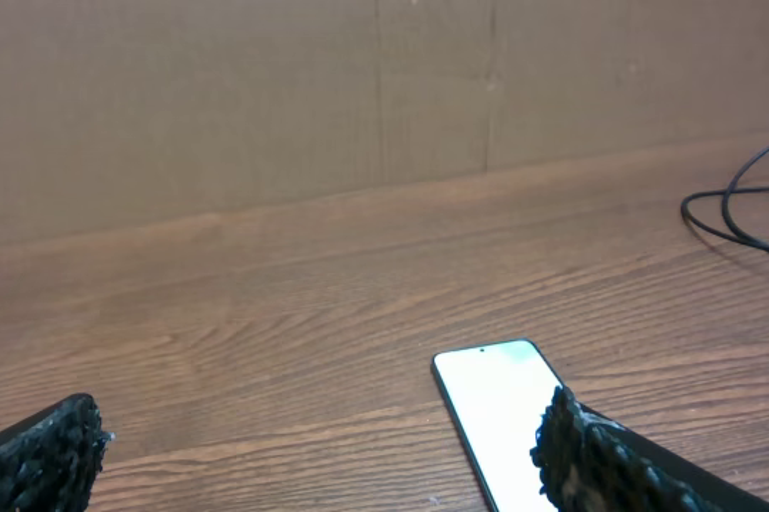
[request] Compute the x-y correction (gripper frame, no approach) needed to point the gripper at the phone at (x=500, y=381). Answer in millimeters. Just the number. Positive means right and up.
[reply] 114, -136
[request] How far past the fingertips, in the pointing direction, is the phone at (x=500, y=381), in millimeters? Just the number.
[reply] 167
